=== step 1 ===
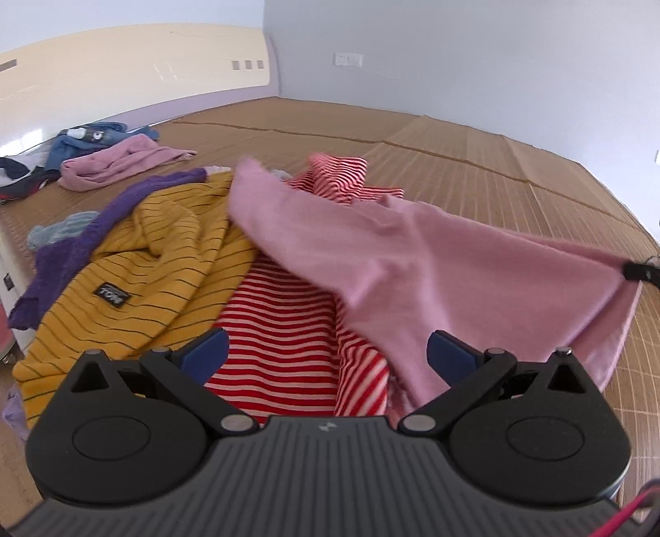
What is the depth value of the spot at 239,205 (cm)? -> 36.5 centimetres
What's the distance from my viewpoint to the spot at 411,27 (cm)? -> 135.6 centimetres
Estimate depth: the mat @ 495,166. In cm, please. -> 84.1 centimetres
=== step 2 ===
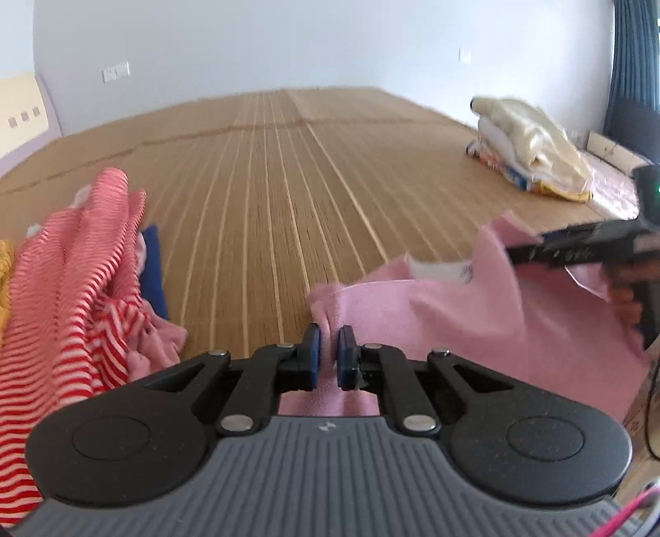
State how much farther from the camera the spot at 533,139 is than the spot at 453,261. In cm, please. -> 13.1 centimetres
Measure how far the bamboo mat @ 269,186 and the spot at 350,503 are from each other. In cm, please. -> 44.0 centimetres
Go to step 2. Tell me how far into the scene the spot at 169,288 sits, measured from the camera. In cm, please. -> 27.0 centimetres
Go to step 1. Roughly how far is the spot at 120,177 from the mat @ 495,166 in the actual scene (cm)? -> 106.2 centimetres
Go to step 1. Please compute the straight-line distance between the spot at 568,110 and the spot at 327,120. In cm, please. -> 137.7 centimetres
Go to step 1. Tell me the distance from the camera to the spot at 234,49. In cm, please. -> 144.8 centimetres
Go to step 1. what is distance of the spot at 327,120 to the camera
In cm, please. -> 117.3 centimetres
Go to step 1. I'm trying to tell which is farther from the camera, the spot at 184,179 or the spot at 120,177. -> the spot at 120,177
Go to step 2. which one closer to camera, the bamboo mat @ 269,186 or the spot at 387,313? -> the spot at 387,313
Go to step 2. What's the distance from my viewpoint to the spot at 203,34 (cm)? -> 120.0 centimetres
